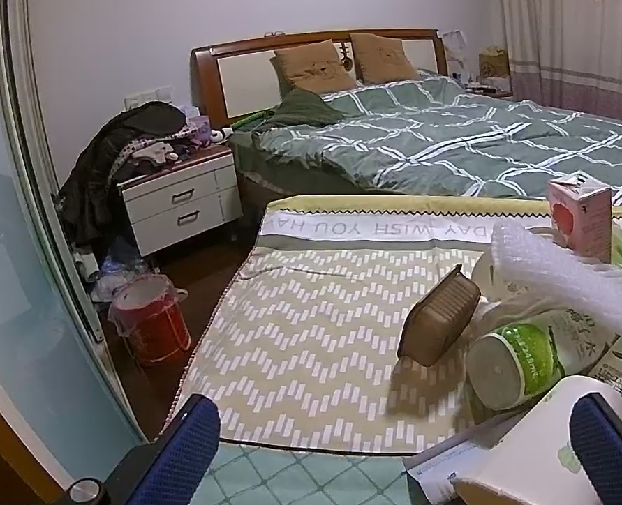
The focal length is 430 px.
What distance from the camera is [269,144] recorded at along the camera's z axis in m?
1.873

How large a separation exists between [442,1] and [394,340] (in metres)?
3.422

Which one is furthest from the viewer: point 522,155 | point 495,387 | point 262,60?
point 262,60

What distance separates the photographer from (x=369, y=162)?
1390 millimetres

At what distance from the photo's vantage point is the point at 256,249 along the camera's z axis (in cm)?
51.6

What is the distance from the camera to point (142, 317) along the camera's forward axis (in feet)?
4.581

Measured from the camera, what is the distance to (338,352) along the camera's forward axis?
1.146 ft

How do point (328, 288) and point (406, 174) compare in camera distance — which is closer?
point (328, 288)

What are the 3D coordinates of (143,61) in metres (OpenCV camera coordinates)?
(-0.946, -1.031, 2.051)

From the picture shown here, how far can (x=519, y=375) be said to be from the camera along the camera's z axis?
0.226 m

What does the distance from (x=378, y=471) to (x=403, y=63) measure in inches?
112.28

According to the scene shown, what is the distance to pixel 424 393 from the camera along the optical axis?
0.296 m

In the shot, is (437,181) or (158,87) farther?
(158,87)

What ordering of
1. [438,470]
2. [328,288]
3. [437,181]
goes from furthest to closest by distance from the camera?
[437,181] > [328,288] > [438,470]

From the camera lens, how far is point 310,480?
243 mm

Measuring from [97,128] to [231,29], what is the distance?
0.929 metres

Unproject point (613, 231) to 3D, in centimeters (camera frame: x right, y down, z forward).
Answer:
(28.3, -2.5, 33.3)

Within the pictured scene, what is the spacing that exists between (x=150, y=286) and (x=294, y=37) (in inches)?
68.72

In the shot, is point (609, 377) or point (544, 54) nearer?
point (609, 377)

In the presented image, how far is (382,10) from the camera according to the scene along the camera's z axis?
2.678 metres

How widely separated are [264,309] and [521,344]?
9.90 inches

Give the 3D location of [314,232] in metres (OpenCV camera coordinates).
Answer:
(0.004, -0.025, 0.535)

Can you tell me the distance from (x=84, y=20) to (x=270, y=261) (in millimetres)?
2145
